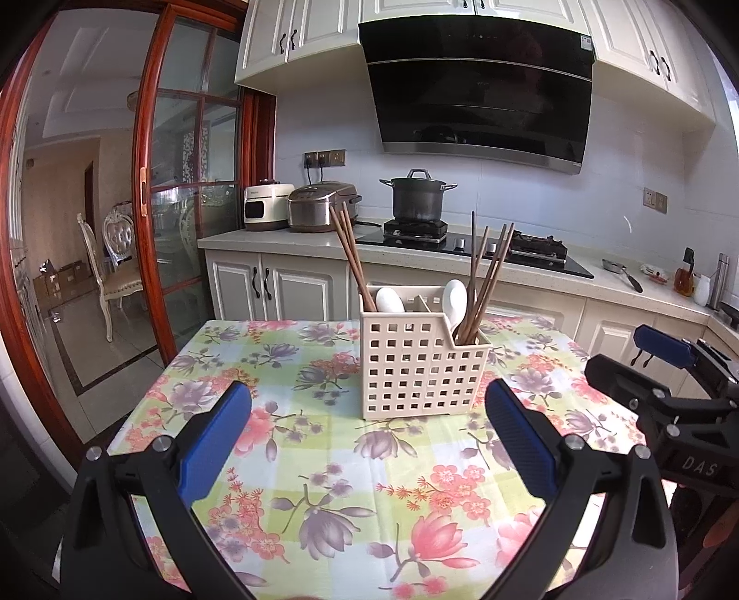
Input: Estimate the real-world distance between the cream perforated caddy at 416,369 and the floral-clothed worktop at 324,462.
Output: 143 millimetres
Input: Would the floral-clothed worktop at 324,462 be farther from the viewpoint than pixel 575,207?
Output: No
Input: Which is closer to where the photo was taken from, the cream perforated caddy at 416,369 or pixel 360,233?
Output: The cream perforated caddy at 416,369
